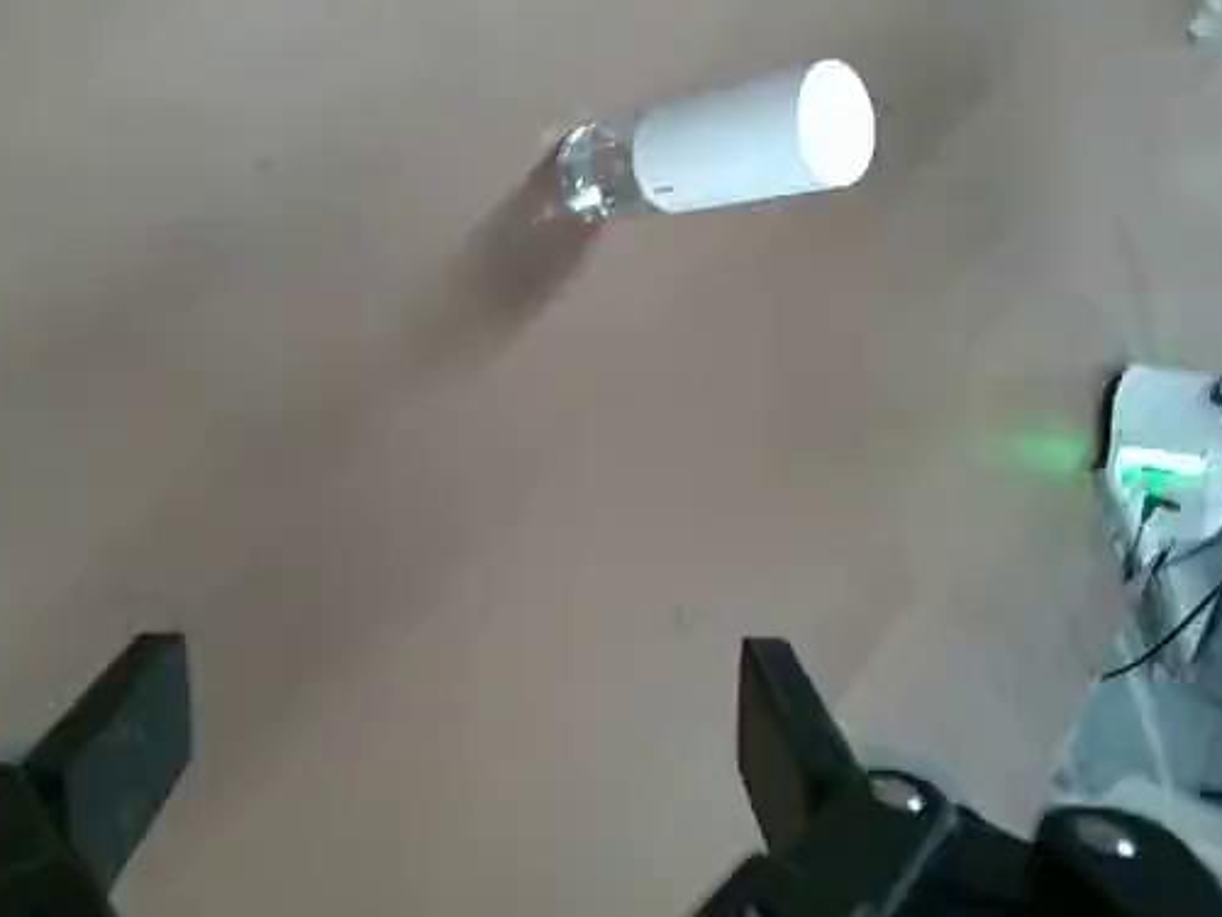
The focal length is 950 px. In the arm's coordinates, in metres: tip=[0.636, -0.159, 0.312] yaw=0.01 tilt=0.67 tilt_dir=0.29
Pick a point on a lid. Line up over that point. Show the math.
Lid: pixel (840, 125)
Where the gripper would land: (75, 488)
Offset right in the image ≈ 0.293 m
Offset up in the image ≈ 0.166 m
Image right, in the arm's axes = (cos(yaw), sin(yaw)) = (cos(0.01), sin(0.01)) = (1.000, 0.010)
Image up, in the arm's axes = (-sin(yaw), cos(yaw)) = (-0.010, 1.000)
Move = offset right * image right + offset up * image up = 0.293 * (1.000, 0.010) + 0.166 * (-0.010, 1.000) = (0.291, 0.169) m
Target = tip + move = (0.636, -0.159) + (0.291, 0.169) = (0.927, 0.010) m
Distance to move = sqrt(0.291^2 + 0.169^2) = 0.337 m
Already lined up (within 0.02 m)? 0.337 >= 0.02, so no
